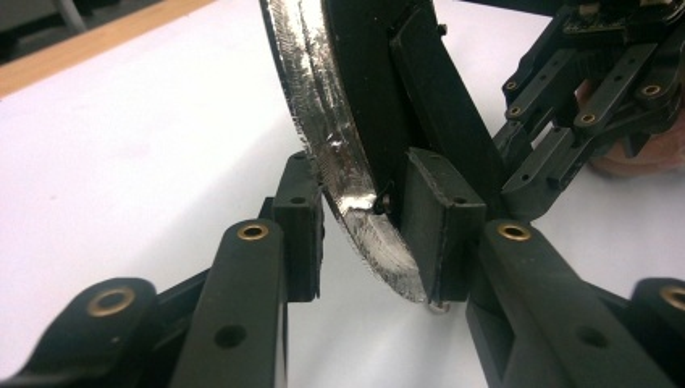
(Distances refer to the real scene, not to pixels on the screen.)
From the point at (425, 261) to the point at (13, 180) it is 10.1 inches.
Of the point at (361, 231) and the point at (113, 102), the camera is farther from the point at (113, 102).
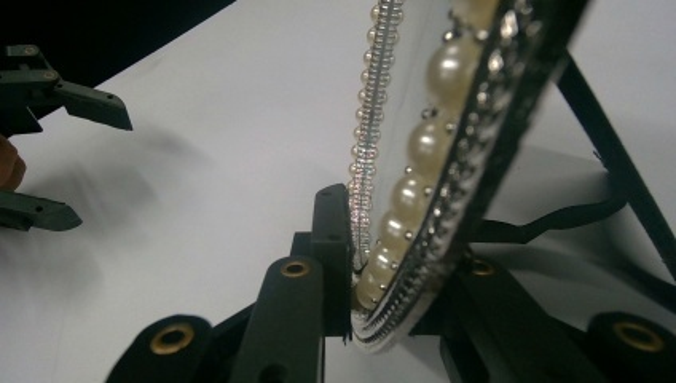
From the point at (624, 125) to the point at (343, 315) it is 6.7 inches.
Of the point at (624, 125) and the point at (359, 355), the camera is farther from the point at (624, 125).
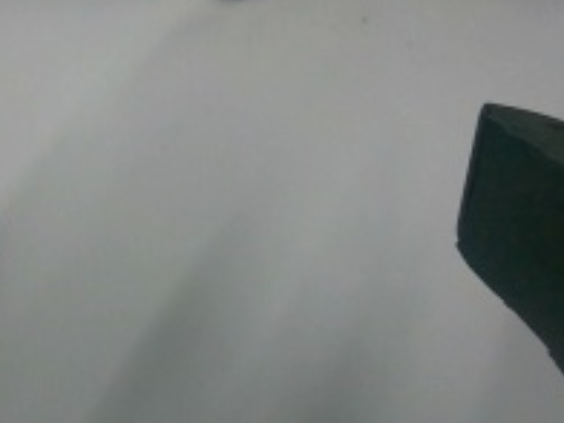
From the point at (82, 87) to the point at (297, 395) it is 3.9 inches.
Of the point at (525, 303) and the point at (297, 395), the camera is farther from the point at (297, 395).
